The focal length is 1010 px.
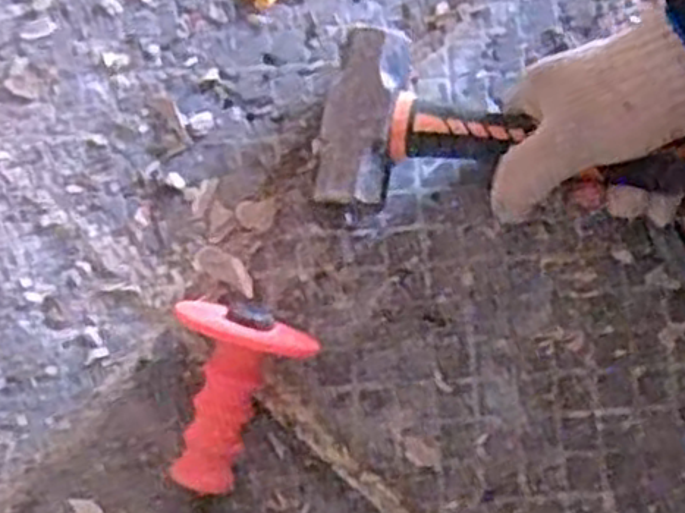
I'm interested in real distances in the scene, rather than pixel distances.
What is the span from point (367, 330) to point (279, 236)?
7.5cm

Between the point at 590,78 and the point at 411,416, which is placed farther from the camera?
the point at 411,416

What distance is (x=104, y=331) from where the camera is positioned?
1.936 feet

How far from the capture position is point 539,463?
0.564 m

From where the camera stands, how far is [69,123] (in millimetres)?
613

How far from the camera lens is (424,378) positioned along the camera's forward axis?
0.578 metres

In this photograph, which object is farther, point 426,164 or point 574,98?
point 426,164

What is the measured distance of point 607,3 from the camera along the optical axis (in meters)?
0.611

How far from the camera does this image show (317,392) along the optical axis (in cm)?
57.9

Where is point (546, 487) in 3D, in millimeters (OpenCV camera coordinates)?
(114, 130, 562)

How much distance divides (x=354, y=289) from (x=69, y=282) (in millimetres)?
166

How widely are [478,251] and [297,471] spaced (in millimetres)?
164

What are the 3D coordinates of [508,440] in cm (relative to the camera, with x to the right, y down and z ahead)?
(9.4, 10.4, 56.8)

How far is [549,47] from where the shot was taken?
60.9 cm

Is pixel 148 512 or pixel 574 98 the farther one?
pixel 148 512

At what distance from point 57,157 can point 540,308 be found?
0.980ft

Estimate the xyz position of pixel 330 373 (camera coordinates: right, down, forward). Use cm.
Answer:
(-0.7, 6.7, 58.1)

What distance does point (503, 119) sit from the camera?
0.551 meters

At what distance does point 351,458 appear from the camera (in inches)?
22.45

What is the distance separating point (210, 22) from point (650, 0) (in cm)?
26.9

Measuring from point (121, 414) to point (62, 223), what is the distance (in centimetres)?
11.8
